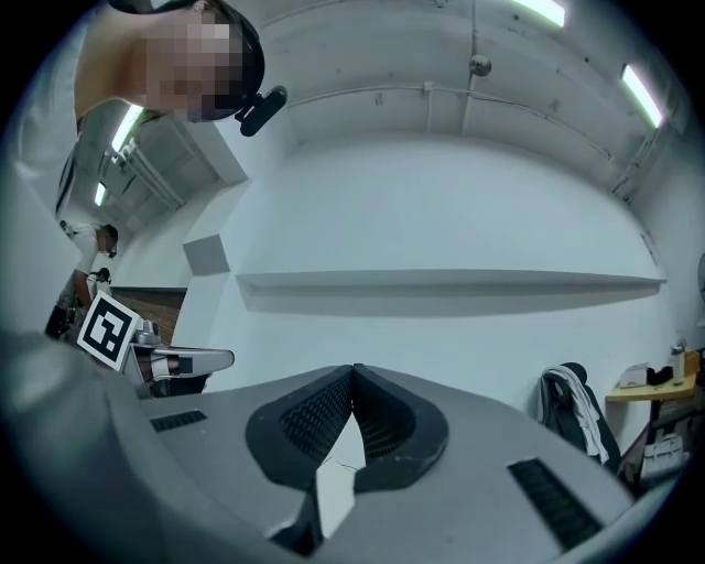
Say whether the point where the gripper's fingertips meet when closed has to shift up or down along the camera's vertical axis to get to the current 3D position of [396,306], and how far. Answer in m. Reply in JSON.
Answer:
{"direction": "down", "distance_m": 0.057}

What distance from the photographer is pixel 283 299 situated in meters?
0.827

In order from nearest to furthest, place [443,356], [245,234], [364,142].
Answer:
[443,356], [245,234], [364,142]

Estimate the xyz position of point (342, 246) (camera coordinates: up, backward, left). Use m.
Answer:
(0.155, -0.708, 0.048)

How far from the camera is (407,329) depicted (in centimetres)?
66.5

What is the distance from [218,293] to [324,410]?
0.894m

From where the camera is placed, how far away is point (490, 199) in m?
0.706

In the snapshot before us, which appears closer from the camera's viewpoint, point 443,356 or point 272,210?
point 443,356

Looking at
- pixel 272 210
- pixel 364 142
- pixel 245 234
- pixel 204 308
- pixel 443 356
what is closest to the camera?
pixel 443 356

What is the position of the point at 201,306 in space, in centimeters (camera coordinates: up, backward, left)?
(-12.9, -67.9, 78.6)

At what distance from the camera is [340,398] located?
9.0 cm

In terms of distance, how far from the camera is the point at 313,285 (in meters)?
0.810

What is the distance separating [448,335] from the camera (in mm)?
623

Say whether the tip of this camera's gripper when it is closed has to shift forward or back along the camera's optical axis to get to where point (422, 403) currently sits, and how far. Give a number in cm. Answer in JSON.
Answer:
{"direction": "back", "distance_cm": 4.7}

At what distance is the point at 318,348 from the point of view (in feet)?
2.272

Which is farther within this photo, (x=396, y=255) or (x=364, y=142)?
(x=364, y=142)

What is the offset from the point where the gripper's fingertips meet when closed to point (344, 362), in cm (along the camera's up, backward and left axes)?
(-28.4, -54.5, 3.0)

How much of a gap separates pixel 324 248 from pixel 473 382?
84.7 cm

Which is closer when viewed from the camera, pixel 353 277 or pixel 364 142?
pixel 353 277

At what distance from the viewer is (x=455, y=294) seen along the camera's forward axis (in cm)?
68.8

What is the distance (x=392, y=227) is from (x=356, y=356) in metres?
0.577

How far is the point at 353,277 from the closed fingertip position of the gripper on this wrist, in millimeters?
598

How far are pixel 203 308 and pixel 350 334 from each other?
75.5 centimetres

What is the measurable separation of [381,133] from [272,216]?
1316 mm

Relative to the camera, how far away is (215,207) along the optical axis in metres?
0.825

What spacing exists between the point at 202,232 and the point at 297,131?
4.752ft

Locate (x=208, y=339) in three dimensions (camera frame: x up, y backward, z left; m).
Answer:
(-0.261, -0.588, 0.650)
